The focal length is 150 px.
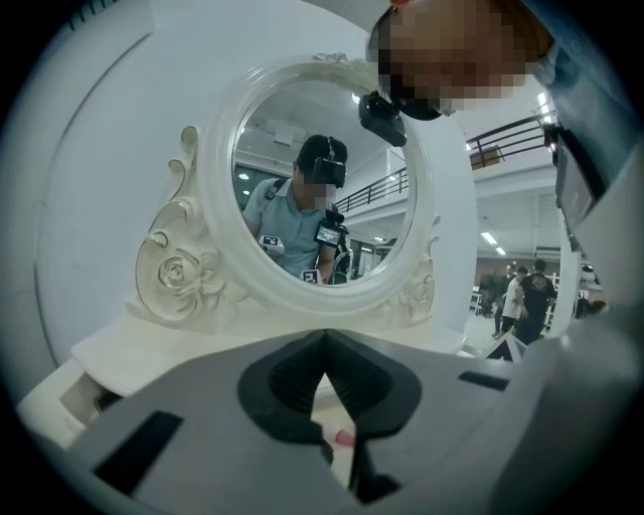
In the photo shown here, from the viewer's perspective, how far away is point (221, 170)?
17.5cm

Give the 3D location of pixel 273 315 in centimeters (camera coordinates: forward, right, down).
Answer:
(22.7, -8.0, 9.7)

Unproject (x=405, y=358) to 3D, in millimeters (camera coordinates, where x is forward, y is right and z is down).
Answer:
(61, 41, 52)

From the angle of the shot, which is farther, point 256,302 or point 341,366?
point 256,302

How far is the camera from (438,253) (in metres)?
0.410

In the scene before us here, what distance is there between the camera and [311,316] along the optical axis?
0.241 m

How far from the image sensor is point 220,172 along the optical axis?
17.5 cm

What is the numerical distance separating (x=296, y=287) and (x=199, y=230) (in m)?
0.165

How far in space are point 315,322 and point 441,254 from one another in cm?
45.1

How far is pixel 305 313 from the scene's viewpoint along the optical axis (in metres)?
0.236

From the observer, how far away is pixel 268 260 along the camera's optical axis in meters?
0.212

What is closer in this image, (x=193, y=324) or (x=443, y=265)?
(x=193, y=324)

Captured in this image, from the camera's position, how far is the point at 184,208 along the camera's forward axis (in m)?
0.163

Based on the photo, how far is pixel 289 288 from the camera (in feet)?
0.730

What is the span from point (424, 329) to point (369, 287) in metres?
0.258

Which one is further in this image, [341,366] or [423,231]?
[423,231]

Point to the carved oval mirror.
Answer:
[408,216]

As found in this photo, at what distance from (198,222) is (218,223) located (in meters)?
0.033
